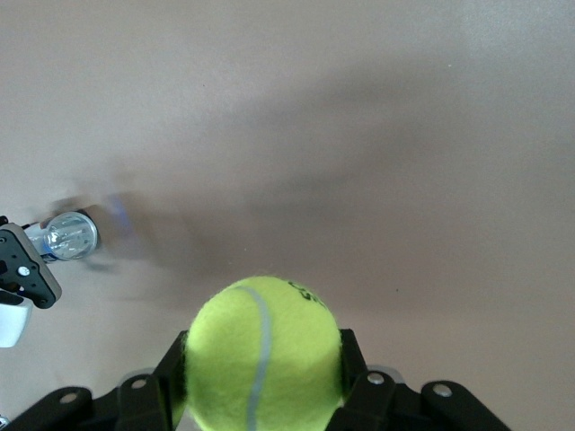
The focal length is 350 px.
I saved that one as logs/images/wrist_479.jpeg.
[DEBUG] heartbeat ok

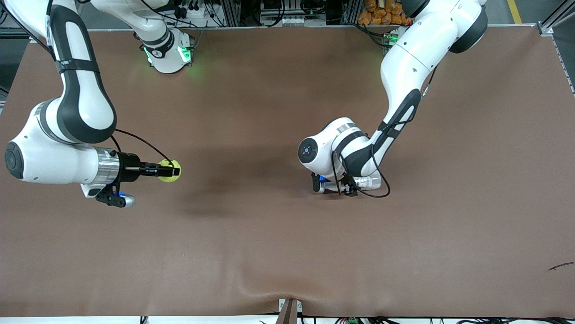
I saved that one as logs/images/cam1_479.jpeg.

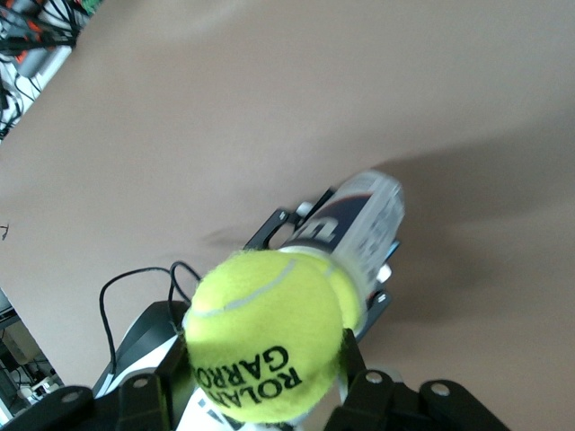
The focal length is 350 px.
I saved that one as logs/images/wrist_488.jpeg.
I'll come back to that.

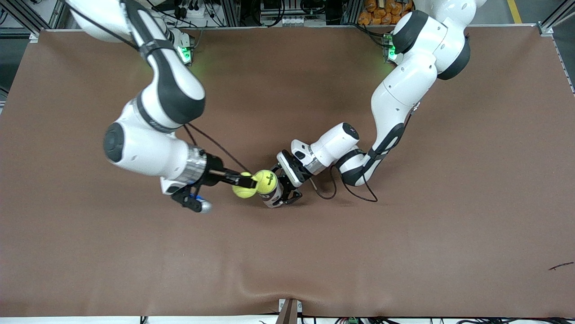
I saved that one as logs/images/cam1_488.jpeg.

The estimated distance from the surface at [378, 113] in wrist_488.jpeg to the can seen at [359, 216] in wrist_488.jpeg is 5.5 inches.
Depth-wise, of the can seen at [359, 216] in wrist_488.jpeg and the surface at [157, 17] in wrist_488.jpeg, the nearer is the can seen at [359, 216] in wrist_488.jpeg.
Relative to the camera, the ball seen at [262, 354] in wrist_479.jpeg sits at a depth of 4.3 inches.
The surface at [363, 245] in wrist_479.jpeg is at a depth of 15.1 inches.
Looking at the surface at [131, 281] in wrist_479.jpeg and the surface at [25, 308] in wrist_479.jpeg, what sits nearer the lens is the surface at [25, 308] in wrist_479.jpeg.
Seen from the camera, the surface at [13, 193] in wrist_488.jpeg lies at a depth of 31.6 inches.
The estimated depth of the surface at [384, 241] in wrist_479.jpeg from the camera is 14.7 inches.
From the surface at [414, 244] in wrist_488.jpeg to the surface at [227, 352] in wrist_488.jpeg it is 12.6 inches.
